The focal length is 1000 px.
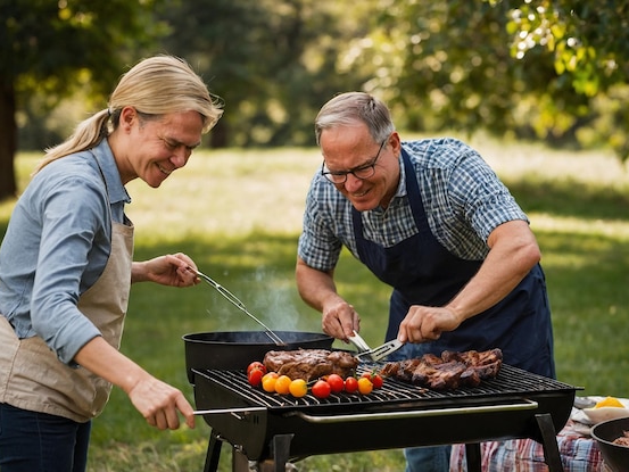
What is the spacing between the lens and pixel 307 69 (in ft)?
141

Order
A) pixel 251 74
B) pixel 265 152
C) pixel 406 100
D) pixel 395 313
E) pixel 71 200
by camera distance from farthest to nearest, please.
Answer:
pixel 251 74 → pixel 265 152 → pixel 406 100 → pixel 395 313 → pixel 71 200

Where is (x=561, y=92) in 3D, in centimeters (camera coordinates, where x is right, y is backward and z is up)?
(381, -1543, 221)

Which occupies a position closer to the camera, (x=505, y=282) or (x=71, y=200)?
(x=71, y=200)

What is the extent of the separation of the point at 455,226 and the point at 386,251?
1.05ft

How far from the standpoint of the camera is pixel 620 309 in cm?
1061

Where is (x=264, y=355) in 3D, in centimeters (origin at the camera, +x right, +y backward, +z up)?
(-19, -383, -45)

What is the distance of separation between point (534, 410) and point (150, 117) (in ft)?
5.38

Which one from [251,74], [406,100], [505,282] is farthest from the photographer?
[251,74]

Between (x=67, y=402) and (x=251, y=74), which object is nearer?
(x=67, y=402)

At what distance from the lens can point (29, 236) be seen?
123 inches

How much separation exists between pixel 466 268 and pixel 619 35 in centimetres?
275

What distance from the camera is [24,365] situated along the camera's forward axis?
3.19 metres

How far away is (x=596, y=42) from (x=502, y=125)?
10998mm

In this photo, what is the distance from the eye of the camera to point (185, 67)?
3.43 metres

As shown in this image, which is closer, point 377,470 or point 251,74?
point 377,470

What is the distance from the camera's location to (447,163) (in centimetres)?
416

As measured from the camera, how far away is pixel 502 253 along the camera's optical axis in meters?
3.83

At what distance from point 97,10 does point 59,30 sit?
4.48 feet

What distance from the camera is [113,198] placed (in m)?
3.27

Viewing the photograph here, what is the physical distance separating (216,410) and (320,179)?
56.7 inches

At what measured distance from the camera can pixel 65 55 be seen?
17009 mm

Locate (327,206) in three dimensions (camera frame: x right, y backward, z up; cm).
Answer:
(6, -445, 13)
